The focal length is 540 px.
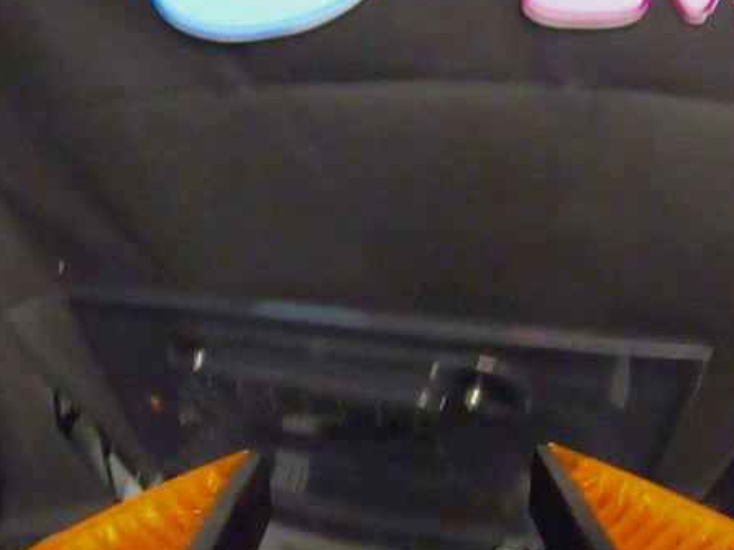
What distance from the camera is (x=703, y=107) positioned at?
16.01 inches

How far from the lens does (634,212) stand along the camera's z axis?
1.606 ft

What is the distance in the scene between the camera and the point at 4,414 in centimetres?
87.2

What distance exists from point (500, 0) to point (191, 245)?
1.621ft

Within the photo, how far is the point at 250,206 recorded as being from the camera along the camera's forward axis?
2.006ft

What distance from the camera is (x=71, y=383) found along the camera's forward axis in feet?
3.055

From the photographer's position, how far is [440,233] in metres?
0.567

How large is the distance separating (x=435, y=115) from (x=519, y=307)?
10.40 inches

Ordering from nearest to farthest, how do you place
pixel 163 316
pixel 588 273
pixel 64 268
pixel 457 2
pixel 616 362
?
pixel 616 362 < pixel 163 316 < pixel 457 2 < pixel 588 273 < pixel 64 268

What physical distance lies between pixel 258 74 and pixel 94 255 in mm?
432

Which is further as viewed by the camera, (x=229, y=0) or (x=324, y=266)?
(x=324, y=266)

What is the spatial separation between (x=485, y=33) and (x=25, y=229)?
76.5 cm

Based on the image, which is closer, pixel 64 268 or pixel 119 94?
pixel 119 94

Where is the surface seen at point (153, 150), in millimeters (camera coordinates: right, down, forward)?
(-261, -170, 602)

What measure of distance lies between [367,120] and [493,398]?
37.4 cm

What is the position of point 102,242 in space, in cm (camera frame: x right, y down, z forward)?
(-38.8, -5.1, 72.2)

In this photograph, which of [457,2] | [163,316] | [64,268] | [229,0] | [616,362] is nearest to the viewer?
[616,362]

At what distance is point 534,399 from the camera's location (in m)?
0.225

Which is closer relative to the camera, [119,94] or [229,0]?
[229,0]

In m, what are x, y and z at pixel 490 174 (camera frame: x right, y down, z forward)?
(0.121, -0.113, 0.512)

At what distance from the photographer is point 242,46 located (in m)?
0.497

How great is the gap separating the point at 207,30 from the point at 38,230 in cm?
49.4

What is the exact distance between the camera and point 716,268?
494mm
